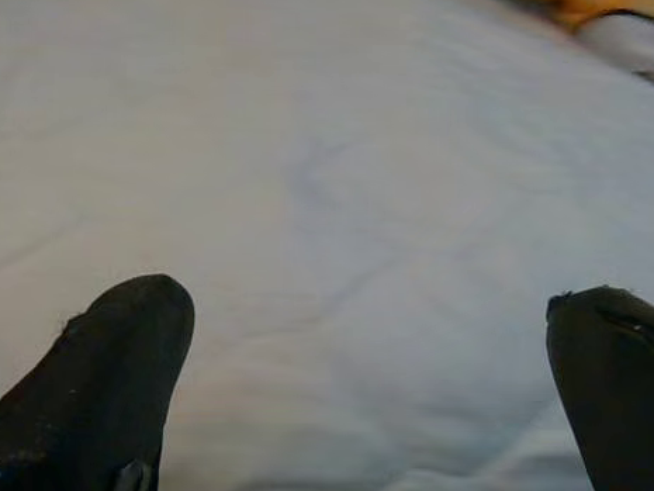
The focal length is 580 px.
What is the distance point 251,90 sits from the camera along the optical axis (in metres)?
0.448

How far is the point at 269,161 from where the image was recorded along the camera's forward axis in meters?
0.392

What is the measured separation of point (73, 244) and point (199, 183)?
8.5 cm

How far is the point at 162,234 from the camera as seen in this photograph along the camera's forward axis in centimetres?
34.0

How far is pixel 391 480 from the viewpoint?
0.301 m

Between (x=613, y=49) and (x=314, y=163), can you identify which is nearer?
(x=314, y=163)

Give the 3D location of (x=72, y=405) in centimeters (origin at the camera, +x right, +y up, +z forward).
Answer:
(-2.8, -1.8, 6.2)

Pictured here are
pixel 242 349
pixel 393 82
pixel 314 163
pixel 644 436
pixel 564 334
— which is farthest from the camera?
pixel 393 82

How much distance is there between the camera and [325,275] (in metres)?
0.330

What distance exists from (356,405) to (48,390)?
24.8cm

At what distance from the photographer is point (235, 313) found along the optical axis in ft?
1.019

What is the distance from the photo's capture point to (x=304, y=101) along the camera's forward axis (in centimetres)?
44.3

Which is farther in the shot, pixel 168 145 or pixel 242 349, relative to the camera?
pixel 168 145

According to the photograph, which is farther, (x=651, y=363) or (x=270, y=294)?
(x=270, y=294)

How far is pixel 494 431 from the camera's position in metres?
0.307

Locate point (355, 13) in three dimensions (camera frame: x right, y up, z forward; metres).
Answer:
(0.027, 0.218, 0.553)

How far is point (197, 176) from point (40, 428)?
1.073 ft

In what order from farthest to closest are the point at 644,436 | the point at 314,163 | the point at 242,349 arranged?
the point at 314,163, the point at 242,349, the point at 644,436

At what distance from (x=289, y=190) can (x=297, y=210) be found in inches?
0.73

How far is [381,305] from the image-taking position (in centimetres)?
32.2

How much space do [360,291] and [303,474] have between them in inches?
4.03

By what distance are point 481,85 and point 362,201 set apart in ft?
0.593

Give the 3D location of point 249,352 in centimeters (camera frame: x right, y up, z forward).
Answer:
(-4.1, -5.7, 30.0)
